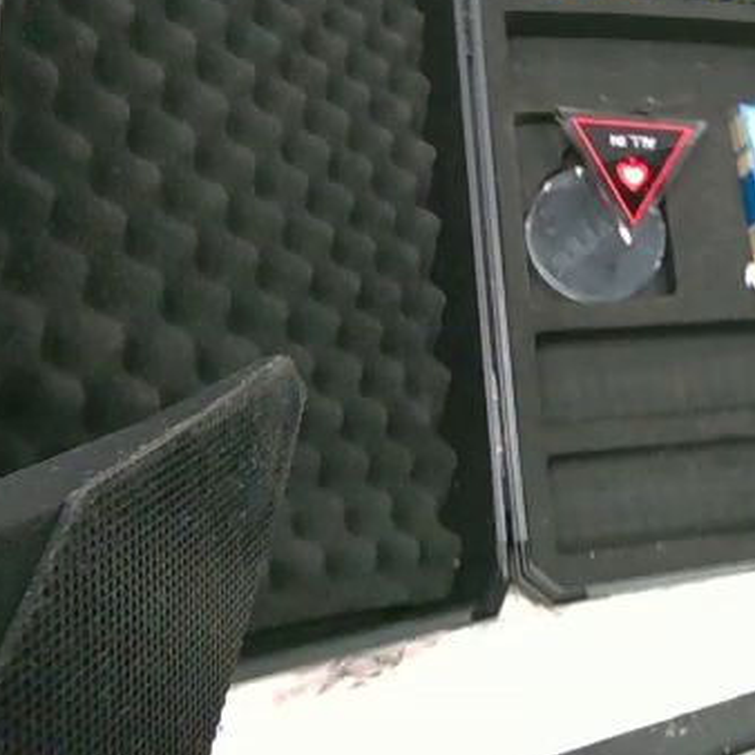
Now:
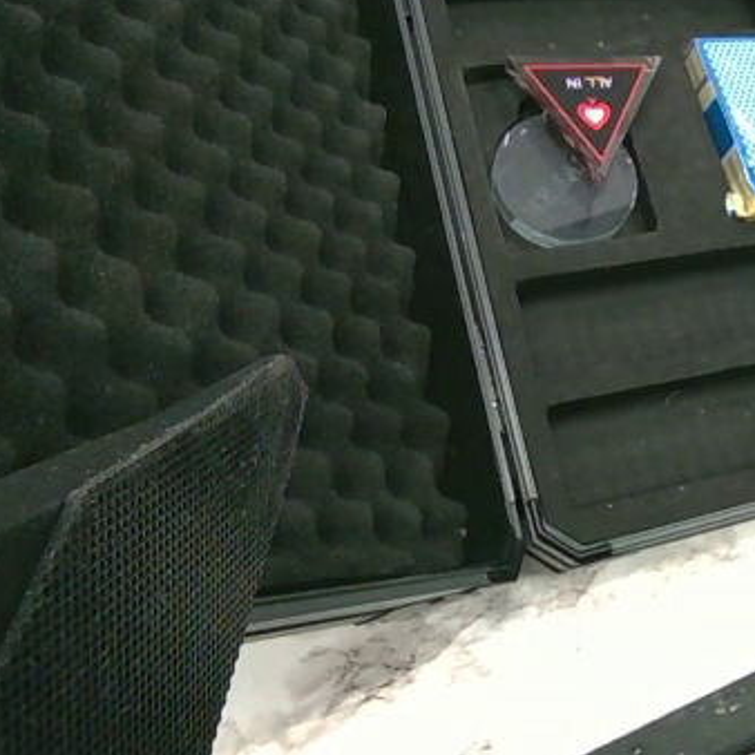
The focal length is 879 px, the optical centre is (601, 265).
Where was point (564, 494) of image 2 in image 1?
[552, 539]
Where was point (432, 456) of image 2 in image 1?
[436, 494]
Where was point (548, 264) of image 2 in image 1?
[569, 318]
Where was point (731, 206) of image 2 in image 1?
[750, 278]
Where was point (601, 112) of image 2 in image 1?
[640, 173]
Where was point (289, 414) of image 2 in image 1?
on the gripper
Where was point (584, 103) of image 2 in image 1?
[624, 162]
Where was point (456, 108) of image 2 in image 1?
[503, 152]
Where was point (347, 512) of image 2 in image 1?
[353, 548]
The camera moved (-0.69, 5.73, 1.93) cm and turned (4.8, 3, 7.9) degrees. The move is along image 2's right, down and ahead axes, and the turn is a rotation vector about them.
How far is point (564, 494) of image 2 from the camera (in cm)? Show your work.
Match in image 1: (552, 539)
Lens distortion: small
Corrected for the turn = (552, 539) rotated by (-4.8, -3, -7.9) degrees = (548, 631)
Disparity in y = 631 − 494 = 137 px
Pixels from centre = 631 − 265 = 366 px
Depth = (focal length × move down − pixels from centre × move ahead) / disparity = (879 × 5.73 − 366 × 1.93) / 137 = (5036.67 − 706.38) / 137 = 4330.29 / 137 = 31.6 cm
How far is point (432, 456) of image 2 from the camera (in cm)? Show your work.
Match in image 1: (436, 494)
Lens distortion: small
Corrected for the turn = (436, 494) rotated by (-4.8, -3, -7.9) degrees = (422, 602)
Disparity in y = 602 − 456 = 146 px
Pixels from centre = 602 − 265 = 337 px
Depth = (focal length × move down − pixels from centre × move ahead) / disparity = (879 × 5.73 − 337 × 1.93) / 146 = (5036.67 − 650.41) / 146 = 4386.26 / 146 = 30.0 cm
